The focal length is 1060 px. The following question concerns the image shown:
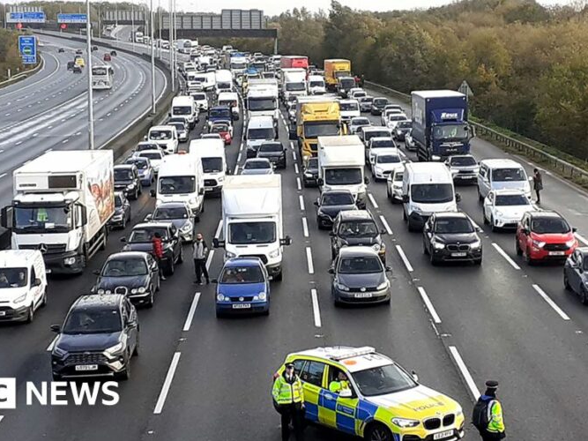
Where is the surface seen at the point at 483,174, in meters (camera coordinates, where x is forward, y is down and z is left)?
(46.71, -2.03, -8.31)

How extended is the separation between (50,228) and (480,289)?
13.4 metres

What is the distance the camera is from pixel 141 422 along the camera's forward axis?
1986 centimetres

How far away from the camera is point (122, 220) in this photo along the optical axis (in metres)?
42.6

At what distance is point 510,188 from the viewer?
147 ft

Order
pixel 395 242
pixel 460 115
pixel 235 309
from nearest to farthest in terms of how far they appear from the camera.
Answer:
pixel 235 309
pixel 395 242
pixel 460 115

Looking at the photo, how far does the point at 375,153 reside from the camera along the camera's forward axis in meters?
56.6

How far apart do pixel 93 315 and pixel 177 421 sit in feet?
14.7

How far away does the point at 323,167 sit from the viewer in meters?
45.7

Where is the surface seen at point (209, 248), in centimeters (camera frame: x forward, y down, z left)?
(3885, 101, 309)

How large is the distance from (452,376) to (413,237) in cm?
1765

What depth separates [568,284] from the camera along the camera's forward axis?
30677 mm

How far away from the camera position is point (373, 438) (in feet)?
56.1

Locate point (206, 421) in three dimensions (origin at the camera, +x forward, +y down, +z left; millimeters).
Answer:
(19797, 3736, 1626)

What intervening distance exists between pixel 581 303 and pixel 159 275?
12.9 metres

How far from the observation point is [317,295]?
102 feet

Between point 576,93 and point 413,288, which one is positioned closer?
point 413,288

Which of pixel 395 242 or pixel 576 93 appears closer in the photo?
pixel 395 242

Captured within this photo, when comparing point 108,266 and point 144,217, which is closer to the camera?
point 108,266

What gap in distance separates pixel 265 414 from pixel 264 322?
7.97m

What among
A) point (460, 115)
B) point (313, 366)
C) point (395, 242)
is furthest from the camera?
point (460, 115)

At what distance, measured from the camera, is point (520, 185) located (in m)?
44.9

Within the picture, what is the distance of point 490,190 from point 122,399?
26432 millimetres
